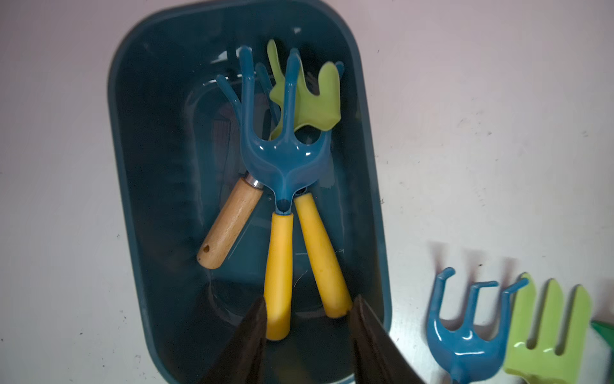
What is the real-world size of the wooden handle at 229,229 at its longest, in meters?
roughly 0.079 meters
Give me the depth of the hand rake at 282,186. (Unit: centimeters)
roughly 16.7 centimeters
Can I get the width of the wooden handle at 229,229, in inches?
roughly 0.9 inches
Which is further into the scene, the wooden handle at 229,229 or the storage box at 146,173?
the wooden handle
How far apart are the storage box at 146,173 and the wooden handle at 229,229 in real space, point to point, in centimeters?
roughly 7.3 centimeters
